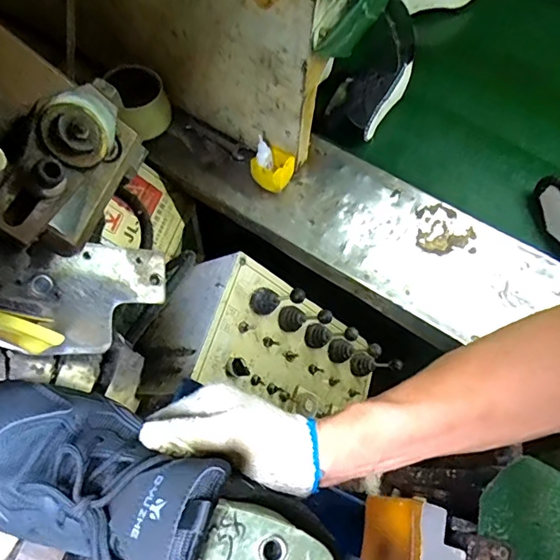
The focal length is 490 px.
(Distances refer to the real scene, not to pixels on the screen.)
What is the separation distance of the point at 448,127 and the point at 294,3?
1.802 ft

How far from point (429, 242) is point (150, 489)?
70.6 cm

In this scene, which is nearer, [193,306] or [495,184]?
[193,306]

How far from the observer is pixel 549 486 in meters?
0.424

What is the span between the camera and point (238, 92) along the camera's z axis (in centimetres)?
82.0

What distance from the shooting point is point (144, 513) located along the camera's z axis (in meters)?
0.266

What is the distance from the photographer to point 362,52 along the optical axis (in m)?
0.888

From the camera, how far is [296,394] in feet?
2.404

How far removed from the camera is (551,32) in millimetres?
1147

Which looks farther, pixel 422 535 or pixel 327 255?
pixel 327 255

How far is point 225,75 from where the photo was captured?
802mm

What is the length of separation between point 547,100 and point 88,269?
1245mm

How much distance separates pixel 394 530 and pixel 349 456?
0.088 meters

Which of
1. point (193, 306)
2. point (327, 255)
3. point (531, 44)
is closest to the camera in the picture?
point (193, 306)

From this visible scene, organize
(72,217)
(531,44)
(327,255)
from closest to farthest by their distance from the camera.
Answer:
(72,217) → (327,255) → (531,44)

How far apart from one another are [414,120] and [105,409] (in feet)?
3.060

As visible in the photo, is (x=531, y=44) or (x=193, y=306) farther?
(x=531, y=44)

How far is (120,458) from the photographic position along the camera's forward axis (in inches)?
12.14

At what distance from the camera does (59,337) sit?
330 mm

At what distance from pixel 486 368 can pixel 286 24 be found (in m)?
0.525

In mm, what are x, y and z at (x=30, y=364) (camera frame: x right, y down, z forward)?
(-178, 60, 349)

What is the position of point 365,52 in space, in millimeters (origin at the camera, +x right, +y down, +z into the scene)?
(154, -410, 881)

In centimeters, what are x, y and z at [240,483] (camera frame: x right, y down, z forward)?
(-2.6, 13.7, 32.9)
